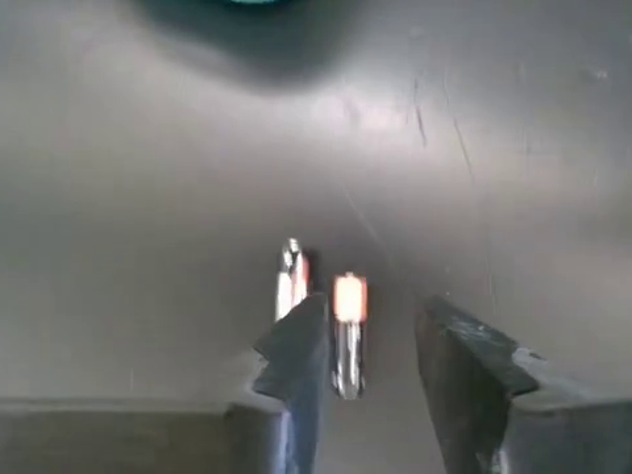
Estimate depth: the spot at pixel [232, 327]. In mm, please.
about 194mm
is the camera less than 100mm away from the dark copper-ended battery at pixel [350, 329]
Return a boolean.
false
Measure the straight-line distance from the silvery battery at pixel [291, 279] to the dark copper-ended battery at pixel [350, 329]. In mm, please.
about 34mm
